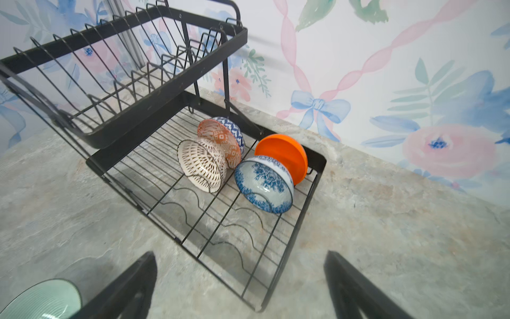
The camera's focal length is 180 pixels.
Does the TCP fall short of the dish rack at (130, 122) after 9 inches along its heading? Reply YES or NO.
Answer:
NO
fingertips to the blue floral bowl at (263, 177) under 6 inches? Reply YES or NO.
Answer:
NO
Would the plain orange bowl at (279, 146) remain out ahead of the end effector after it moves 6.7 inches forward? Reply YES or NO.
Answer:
YES
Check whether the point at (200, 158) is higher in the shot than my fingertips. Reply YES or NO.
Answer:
YES
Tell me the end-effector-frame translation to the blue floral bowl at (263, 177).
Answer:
1.9 inches to the right, 4.5 inches down, 10.2 inches forward
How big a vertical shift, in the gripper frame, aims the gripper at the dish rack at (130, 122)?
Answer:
1.6 inches up
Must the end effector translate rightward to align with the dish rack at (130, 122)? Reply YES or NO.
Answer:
NO
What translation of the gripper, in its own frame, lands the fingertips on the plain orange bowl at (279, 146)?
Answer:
3.1 inches to the right, 2.1 inches down, 10.7 inches forward
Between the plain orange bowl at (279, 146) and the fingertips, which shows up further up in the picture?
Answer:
the plain orange bowl at (279, 146)
